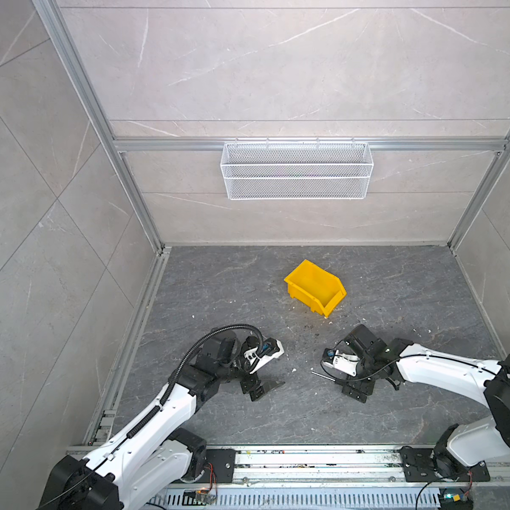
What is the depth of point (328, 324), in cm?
100.8
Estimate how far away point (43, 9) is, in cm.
68.7
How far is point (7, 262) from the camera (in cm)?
61.2
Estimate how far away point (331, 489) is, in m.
0.722
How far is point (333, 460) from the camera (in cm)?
76.3
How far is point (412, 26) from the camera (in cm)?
73.5
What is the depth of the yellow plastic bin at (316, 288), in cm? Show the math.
Physical size ≈ 19.5 cm
Opposite edges: (291, 272), (341, 303)
Size in the image = √((341 − 291)² + (303 − 272)²) = 59 px
Focal length ≈ 310 px
Depth = focal length × physical size ÷ size in the image = 310 × 19.5 ÷ 59 = 102.5 cm
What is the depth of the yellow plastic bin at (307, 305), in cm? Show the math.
Physical size ≈ 15.4 cm
Opposite edges: (288, 292), (326, 318)
Size in the image = √((326 − 288)² + (318 − 292)²) = 46 px
Depth = focal length × physical size ÷ size in the image = 310 × 15.4 ÷ 46 = 103.8 cm
